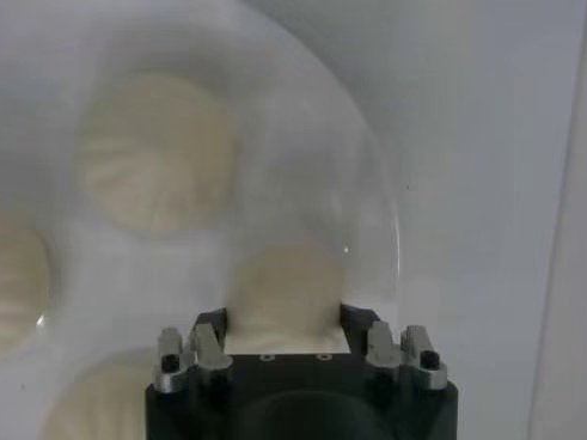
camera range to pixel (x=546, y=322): 0.336m
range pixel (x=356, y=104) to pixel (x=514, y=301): 0.205m
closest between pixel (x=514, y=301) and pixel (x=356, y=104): Pixel (x=356, y=104)
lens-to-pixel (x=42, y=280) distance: 0.191m
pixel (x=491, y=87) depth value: 0.293m
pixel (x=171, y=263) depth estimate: 0.224m
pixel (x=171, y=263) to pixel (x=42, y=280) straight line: 0.066m
